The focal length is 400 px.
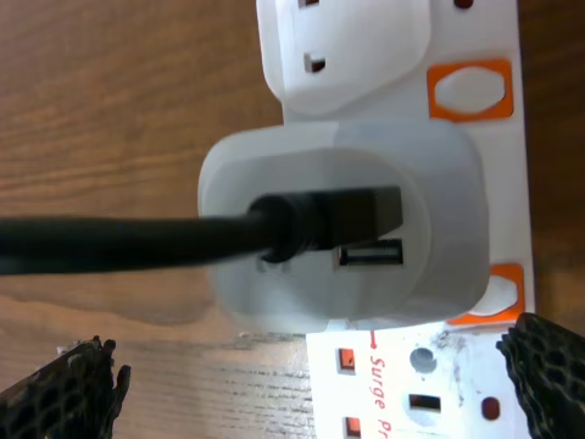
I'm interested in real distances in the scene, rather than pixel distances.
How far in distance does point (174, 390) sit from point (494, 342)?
0.461ft

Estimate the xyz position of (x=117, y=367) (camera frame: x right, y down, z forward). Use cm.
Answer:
(-8.6, 7.3, 19.5)

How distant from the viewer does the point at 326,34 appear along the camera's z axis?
10.6 centimetres

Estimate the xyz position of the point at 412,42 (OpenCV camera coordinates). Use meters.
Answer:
(0.030, -0.045, 0.099)

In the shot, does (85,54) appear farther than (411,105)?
Yes

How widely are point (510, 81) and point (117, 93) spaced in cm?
15.5

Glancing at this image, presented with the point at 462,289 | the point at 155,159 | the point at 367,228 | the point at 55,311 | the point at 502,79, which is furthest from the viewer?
the point at 55,311

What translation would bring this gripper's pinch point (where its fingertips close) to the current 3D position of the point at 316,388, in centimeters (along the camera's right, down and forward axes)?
(0.7, 2.0, 3.2)

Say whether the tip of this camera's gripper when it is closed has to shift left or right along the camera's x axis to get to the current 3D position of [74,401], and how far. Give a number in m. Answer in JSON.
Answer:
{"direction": "left", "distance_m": 0.046}

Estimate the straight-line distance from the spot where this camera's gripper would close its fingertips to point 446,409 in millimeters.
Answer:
50

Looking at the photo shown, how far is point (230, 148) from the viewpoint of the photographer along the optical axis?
94mm

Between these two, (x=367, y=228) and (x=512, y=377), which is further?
(x=512, y=377)

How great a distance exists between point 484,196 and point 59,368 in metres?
0.09

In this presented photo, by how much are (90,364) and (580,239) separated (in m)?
0.14

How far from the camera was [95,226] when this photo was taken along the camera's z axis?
3.6 centimetres

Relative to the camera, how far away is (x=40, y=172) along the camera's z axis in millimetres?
201

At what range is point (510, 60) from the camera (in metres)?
0.10

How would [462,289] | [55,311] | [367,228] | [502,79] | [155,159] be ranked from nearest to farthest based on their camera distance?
[367,228], [462,289], [502,79], [155,159], [55,311]

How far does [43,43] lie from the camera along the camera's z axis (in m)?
0.19

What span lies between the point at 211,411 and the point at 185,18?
16.7 cm

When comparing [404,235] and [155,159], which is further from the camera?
[155,159]

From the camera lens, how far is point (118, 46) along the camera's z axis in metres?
0.17

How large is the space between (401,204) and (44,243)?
0.06 meters

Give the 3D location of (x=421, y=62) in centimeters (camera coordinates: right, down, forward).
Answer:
(3.3, -4.0, 10.0)

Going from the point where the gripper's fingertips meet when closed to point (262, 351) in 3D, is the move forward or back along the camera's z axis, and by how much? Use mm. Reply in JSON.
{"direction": "forward", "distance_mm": 67}

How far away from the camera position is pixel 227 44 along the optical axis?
152 mm

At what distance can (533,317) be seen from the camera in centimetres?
8.8
